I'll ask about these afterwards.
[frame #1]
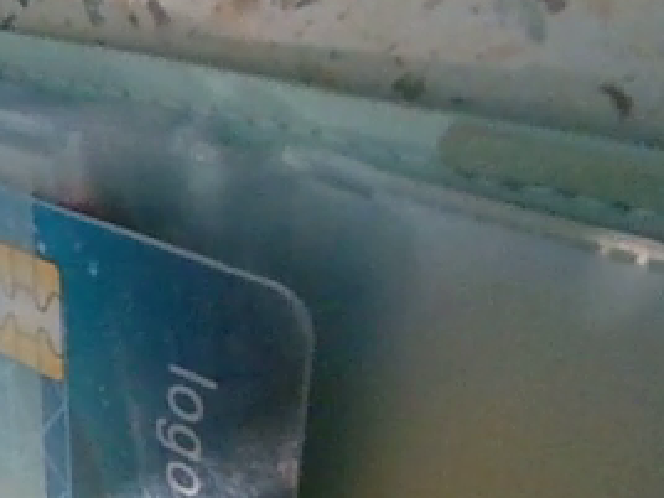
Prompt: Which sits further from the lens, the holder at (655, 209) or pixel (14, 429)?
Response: pixel (14, 429)

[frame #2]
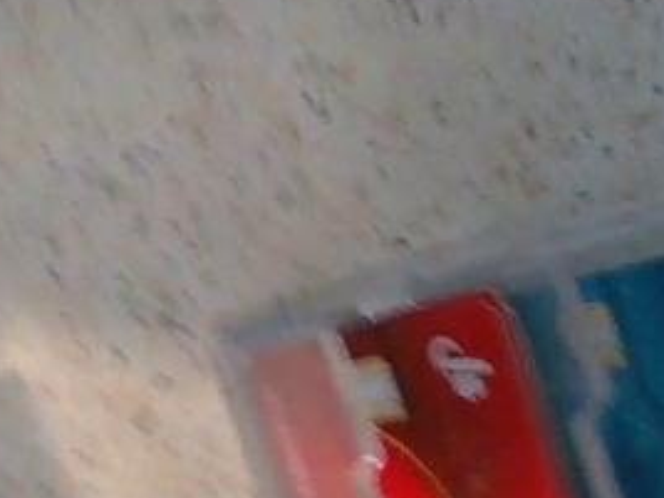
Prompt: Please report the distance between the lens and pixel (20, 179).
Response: 19.2 cm

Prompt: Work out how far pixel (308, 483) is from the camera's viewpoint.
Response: 18.3 cm

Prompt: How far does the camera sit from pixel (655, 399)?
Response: 16.1 cm

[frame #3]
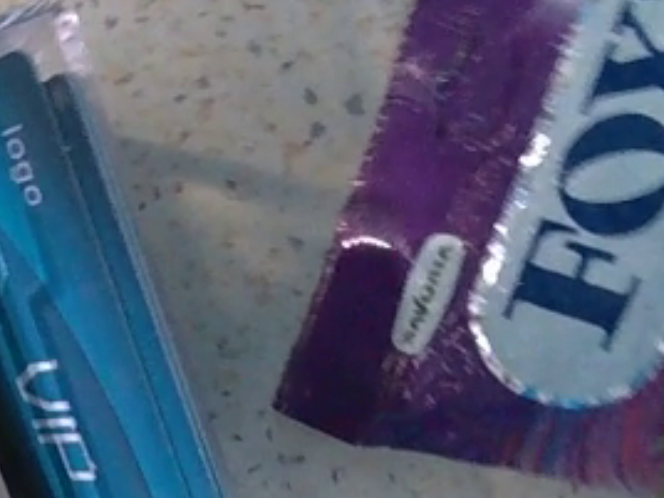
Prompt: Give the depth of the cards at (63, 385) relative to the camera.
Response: 13.6 cm

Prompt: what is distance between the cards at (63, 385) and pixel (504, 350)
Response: 8.3 cm

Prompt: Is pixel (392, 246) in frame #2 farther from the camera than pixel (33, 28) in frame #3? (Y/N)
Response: Y

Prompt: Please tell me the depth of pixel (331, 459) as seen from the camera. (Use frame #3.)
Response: 20.2 cm

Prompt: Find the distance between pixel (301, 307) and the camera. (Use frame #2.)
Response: 19.9 cm

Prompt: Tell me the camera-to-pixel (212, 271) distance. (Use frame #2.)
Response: 19.7 cm

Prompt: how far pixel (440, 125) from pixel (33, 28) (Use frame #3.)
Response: 8.8 cm

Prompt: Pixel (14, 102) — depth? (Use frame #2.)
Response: 19.2 cm

